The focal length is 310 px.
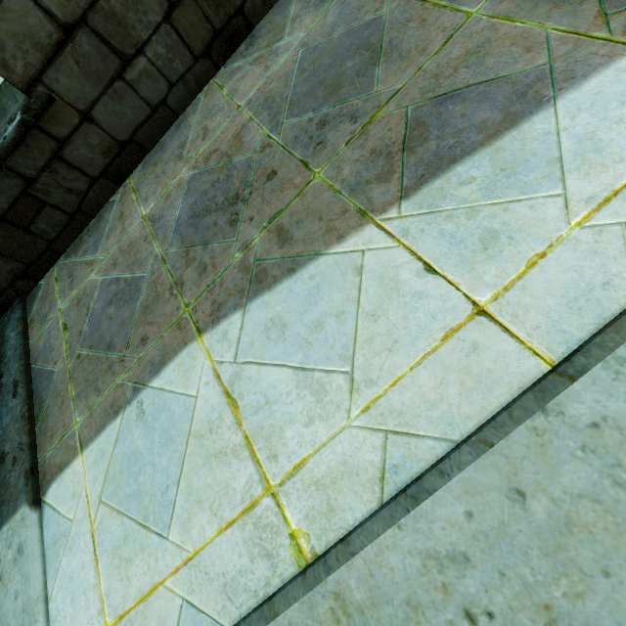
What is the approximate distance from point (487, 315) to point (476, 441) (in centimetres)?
47

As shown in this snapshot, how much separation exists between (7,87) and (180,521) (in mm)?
3538

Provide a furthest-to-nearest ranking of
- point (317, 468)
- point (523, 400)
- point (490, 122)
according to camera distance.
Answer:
point (490, 122) → point (317, 468) → point (523, 400)

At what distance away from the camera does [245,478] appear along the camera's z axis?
1464 mm

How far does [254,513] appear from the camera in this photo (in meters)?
1.39

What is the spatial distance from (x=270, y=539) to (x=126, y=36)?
3.48m

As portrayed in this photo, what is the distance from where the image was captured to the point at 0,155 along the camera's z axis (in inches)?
95.4

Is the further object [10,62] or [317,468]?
[10,62]

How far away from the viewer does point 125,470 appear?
1.84 meters

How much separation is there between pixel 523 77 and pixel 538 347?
127 cm

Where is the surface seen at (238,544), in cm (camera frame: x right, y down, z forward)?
(-33, 102, 138)

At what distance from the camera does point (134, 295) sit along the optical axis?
235 cm

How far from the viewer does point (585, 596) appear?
817 mm

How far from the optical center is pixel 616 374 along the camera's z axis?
0.92 m

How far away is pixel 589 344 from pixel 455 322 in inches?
16.0

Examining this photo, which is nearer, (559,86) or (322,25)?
(559,86)

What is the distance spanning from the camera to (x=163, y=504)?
1637mm

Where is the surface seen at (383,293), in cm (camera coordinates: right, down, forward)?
(32, -9, 143)

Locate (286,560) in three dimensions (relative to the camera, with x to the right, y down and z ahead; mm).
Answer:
(-109, 1006, 1270)

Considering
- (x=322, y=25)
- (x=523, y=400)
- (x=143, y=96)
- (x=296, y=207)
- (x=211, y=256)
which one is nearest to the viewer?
(x=523, y=400)

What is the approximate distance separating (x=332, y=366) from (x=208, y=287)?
102 cm

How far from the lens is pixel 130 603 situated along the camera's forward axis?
60.8 inches

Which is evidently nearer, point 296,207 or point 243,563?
point 243,563
